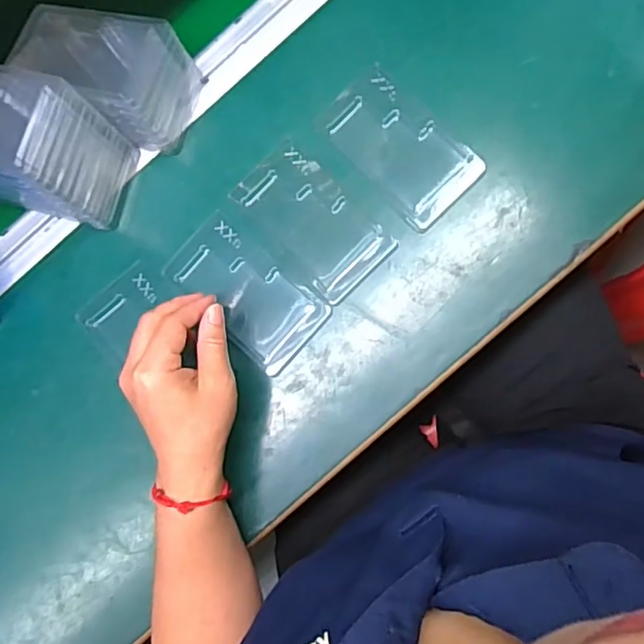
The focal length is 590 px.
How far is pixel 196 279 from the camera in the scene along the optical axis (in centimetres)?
47.9

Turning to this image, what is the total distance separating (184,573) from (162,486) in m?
0.064

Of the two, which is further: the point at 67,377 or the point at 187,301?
the point at 67,377

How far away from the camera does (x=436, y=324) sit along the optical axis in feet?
1.511

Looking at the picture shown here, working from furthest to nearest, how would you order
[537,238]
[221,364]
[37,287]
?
[37,287]
[537,238]
[221,364]

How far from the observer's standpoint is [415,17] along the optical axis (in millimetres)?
474

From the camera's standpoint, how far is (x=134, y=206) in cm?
49.3

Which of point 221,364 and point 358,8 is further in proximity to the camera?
point 358,8

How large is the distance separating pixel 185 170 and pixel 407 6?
0.225m

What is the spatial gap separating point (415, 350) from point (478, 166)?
15.4cm

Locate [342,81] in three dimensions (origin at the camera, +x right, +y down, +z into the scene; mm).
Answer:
(17, -196, 479)

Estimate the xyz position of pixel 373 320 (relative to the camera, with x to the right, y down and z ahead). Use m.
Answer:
(0.041, -0.001, 0.466)

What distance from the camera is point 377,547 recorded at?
1.074 ft

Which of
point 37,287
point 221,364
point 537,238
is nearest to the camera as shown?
point 221,364

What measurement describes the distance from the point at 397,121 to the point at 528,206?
4.85 inches

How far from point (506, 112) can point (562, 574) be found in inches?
14.10

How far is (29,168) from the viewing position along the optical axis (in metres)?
0.398

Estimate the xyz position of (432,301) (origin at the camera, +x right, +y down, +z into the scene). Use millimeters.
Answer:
(87, -16, 462)

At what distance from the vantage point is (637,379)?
60.0 centimetres

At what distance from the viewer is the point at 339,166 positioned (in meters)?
0.475

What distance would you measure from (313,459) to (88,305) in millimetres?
226

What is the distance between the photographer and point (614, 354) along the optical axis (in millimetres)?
604
